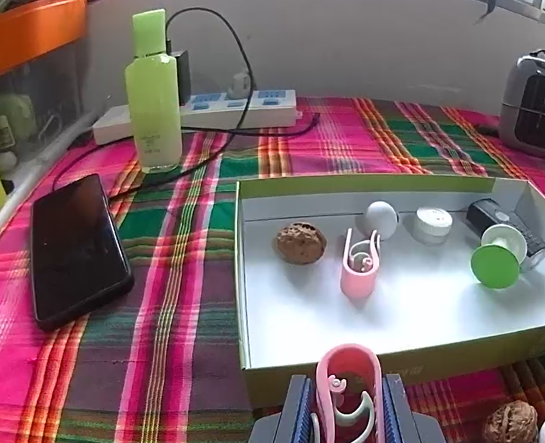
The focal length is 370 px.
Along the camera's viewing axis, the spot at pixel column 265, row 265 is 230 mm out.
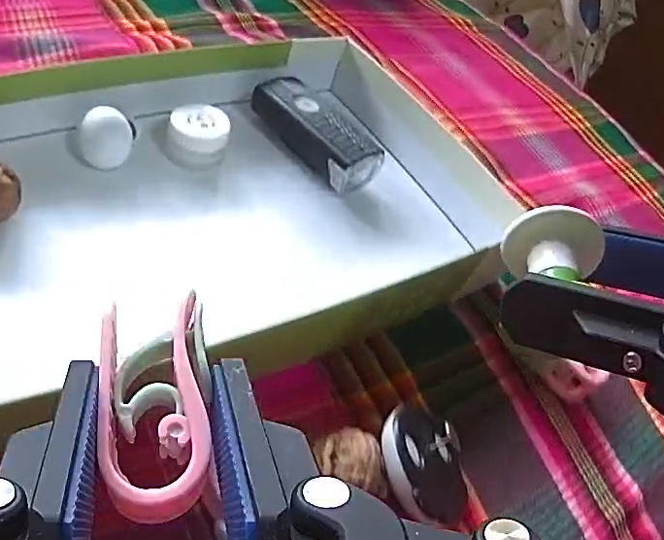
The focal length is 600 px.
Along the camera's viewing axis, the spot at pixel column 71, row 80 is 226 mm out.
